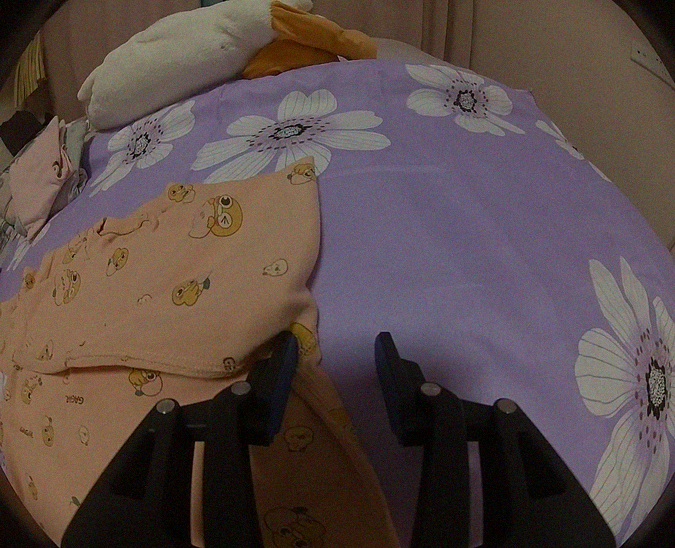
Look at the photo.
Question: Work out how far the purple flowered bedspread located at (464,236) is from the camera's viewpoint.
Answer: 16.0 cm.

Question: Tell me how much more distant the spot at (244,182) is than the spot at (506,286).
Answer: 5.1 cm.

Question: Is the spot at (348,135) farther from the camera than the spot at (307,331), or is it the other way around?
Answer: The spot at (348,135).

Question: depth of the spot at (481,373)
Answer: 10.4 cm.

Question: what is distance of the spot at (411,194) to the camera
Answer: 19.0 cm.

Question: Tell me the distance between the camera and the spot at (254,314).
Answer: 10.8 cm.

